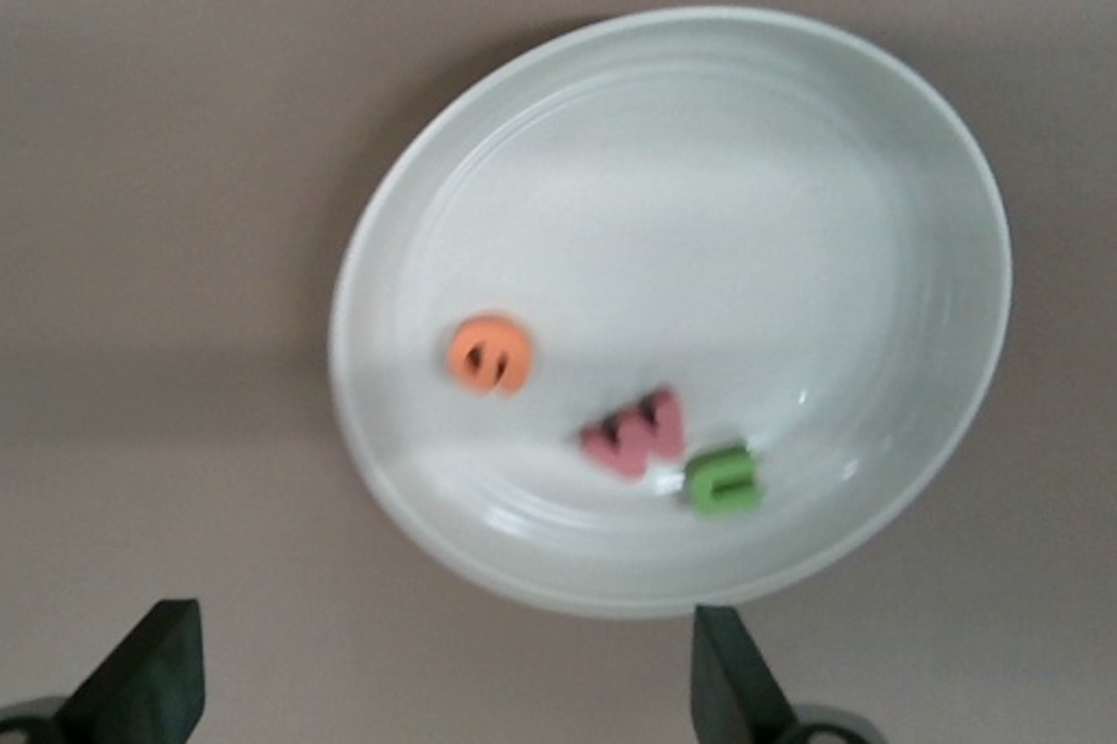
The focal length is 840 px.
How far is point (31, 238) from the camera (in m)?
0.242
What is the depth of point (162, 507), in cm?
28.9
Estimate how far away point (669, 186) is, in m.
0.242
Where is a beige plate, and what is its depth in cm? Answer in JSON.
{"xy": [893, 147], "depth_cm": 22.9}
